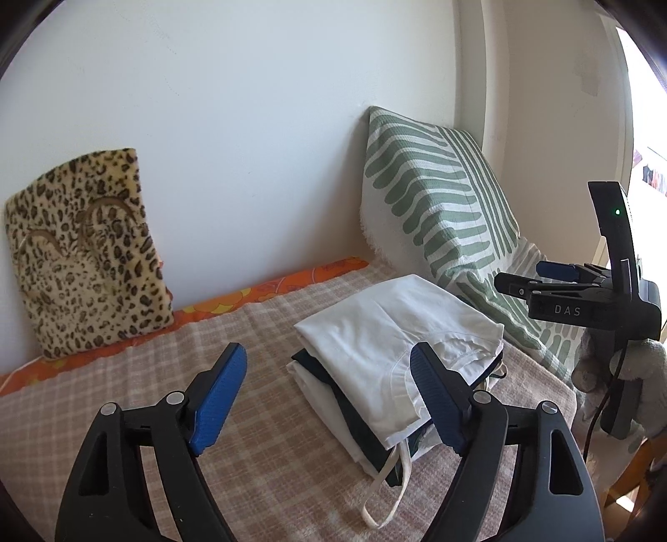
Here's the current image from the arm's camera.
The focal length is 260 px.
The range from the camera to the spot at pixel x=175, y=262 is 48 centimeters.
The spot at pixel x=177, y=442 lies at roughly 5 centimeters from the camera.
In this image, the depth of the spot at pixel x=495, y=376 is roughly 29 centimeters.
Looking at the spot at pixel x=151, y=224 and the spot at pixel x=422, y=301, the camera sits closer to the spot at pixel x=422, y=301.
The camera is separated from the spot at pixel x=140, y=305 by 37 centimeters.
